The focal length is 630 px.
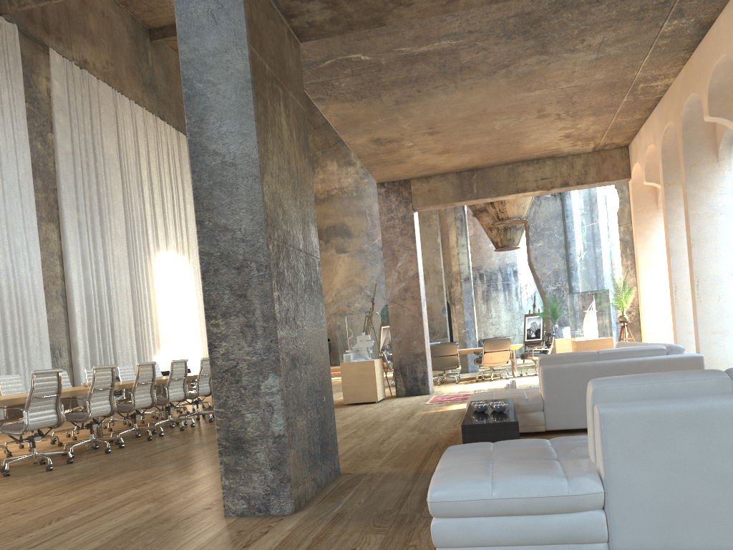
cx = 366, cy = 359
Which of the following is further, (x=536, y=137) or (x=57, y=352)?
(x=57, y=352)

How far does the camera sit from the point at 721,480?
7.69 feet

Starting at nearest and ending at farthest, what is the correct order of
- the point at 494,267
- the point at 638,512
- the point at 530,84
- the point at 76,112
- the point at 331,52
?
the point at 638,512 < the point at 331,52 < the point at 530,84 < the point at 76,112 < the point at 494,267

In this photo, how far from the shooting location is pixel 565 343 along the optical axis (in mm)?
14980

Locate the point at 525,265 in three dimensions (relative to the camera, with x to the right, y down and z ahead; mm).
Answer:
(6155, -3661, 24311)

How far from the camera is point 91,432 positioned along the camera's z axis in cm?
744

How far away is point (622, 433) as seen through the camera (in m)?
2.41

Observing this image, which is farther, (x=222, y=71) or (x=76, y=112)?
(x=76, y=112)

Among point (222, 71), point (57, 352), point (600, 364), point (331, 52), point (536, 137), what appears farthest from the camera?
point (57, 352)

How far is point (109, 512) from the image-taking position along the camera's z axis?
13.8 feet

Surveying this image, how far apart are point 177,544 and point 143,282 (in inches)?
625

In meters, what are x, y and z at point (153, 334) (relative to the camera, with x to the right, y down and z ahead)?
(-6.14, -0.73, 18.13)

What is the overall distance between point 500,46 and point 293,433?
479 cm

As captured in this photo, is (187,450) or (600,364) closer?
(600,364)

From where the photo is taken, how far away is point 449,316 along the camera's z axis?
989 inches

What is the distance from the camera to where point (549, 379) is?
18.5ft

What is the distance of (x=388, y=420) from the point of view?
7.98 m

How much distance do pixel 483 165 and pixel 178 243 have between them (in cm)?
1231

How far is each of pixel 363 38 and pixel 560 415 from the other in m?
3.97

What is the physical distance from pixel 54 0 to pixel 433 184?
30.0 feet

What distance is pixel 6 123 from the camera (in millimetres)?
13243

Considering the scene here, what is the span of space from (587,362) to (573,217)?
21.4 metres

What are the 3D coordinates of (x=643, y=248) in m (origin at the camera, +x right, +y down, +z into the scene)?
(4.60, -1.86, 10.47)
